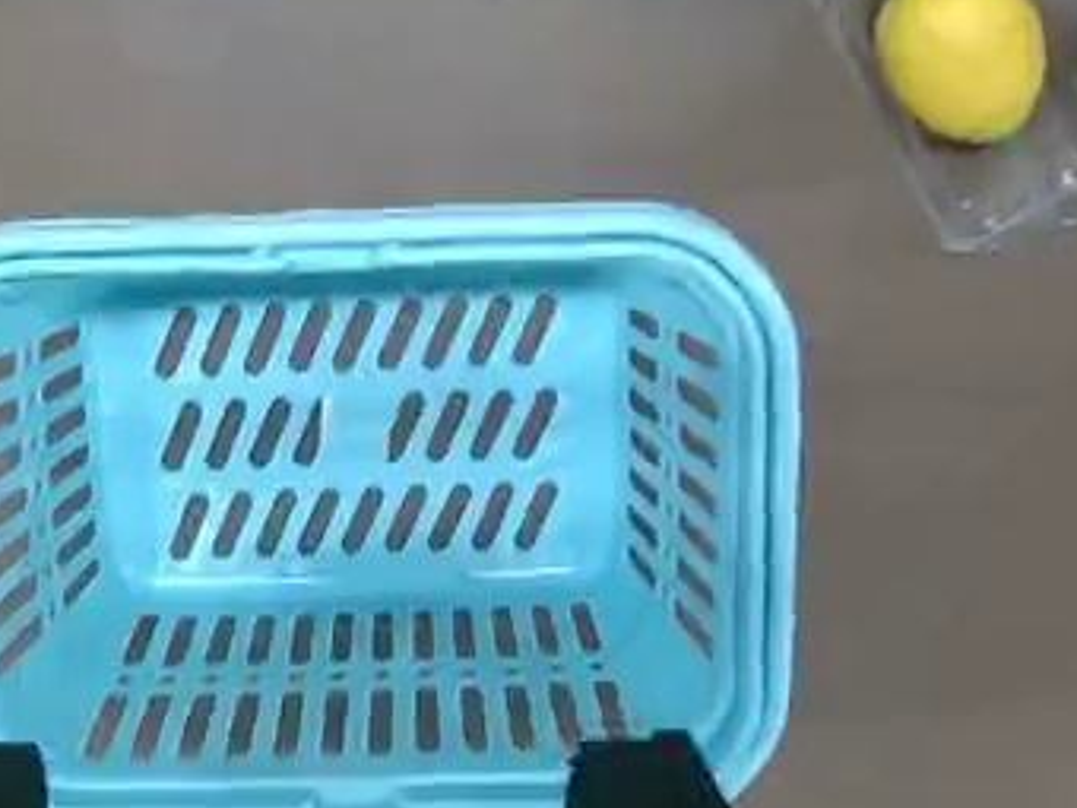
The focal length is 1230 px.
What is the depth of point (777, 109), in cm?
57.8
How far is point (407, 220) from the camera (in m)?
0.412
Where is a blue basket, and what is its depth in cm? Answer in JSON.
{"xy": [337, 502], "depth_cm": 61.6}
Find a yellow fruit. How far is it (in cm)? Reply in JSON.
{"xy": [961, 42], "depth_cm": 51.2}
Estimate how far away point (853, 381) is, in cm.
60.3
